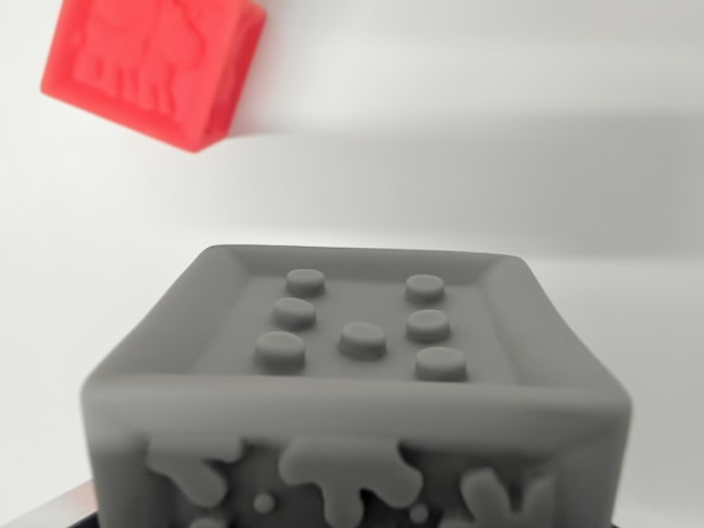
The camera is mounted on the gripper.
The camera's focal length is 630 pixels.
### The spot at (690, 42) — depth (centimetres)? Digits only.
25.1

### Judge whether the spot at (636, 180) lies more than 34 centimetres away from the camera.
Nope

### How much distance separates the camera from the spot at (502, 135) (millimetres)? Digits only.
262

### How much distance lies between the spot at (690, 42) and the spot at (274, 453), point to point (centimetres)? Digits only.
25.6

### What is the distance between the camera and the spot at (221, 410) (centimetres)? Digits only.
6.9

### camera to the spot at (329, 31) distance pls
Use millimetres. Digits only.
253

